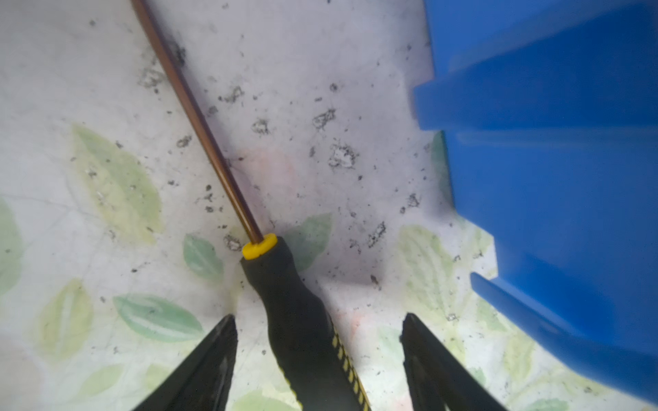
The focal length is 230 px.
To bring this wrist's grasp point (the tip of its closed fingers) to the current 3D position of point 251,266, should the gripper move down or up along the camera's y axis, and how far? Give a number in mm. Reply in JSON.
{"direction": "up", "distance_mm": 28}

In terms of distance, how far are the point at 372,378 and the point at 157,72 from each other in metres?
0.161

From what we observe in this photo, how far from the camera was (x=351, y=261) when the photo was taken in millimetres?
106

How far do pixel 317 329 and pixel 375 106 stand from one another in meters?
0.084

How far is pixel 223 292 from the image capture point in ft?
0.331

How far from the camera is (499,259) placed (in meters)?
0.083

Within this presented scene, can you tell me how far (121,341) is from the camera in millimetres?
99

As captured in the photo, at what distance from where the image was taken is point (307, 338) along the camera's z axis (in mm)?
85

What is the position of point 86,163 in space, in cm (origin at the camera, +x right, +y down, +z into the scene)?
(-8.5, -1.2, 8.3)

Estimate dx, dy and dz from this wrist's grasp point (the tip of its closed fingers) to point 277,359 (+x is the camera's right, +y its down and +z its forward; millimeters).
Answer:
(-17, 6, -6)

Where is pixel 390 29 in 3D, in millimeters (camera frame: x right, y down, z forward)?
(25, -60, 87)

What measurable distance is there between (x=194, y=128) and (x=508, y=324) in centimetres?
18.0

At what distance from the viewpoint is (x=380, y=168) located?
0.322ft

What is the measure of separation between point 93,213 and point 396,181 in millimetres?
119

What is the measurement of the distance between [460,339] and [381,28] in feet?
0.482

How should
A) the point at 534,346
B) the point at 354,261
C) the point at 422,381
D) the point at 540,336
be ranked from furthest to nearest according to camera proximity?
the point at 534,346, the point at 354,261, the point at 422,381, the point at 540,336

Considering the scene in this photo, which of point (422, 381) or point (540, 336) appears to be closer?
point (540, 336)

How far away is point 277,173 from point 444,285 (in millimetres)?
97

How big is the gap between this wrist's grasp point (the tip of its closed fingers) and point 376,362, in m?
0.049

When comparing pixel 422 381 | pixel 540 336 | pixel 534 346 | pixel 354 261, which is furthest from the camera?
pixel 534 346

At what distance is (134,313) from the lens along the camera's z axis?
0.097 m

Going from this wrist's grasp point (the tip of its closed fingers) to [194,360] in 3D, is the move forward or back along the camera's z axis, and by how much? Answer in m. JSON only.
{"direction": "back", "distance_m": 0.027}

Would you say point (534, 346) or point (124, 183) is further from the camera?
point (534, 346)

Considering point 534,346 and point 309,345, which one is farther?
point 534,346

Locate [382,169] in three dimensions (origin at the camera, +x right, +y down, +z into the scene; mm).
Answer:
(25, -12, 98)

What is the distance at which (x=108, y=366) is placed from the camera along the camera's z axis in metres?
0.101

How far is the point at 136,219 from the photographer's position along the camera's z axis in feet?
0.292
